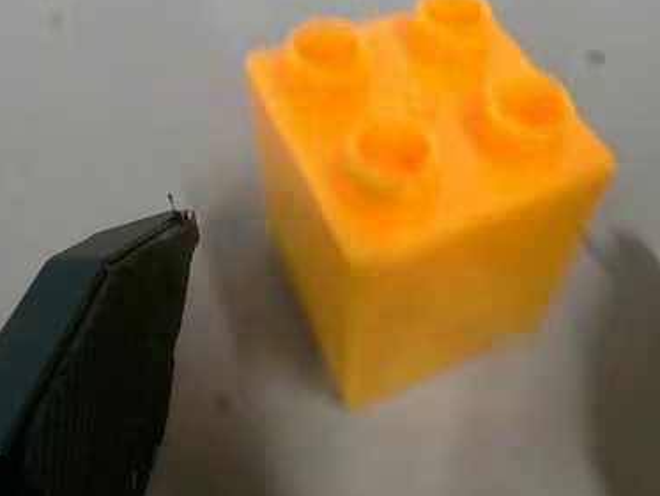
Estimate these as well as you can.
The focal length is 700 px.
Operator: What is the true 3D distance from pixel (464, 312) to the yellow cube at (423, 192)? No need to be exact.
Robot: 2 cm
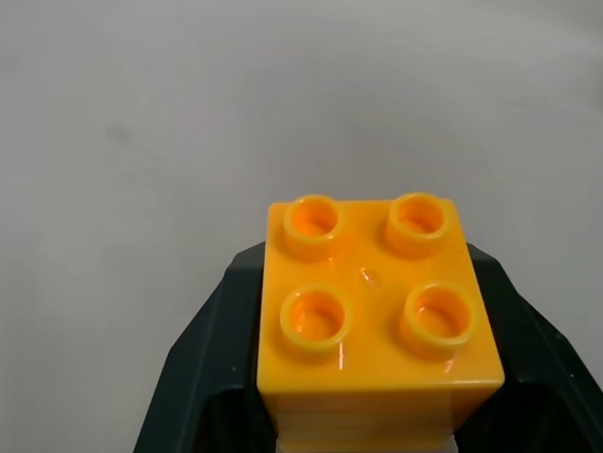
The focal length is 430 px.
Operator: What is the true 3D distance from the yellow cube at (377, 321) to pixel (436, 307)? No need to be exact.
Robot: 1 cm
